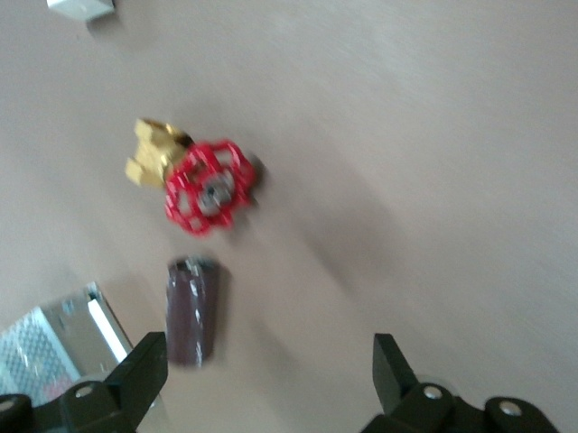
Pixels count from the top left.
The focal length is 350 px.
The gripper lines up with the red-handled brass valve by moving to the left.
From the camera's view, the hand is located, with respect to the capacitor, on the right.
Vertical direction in the photo, the red-handled brass valve to the capacitor: down.
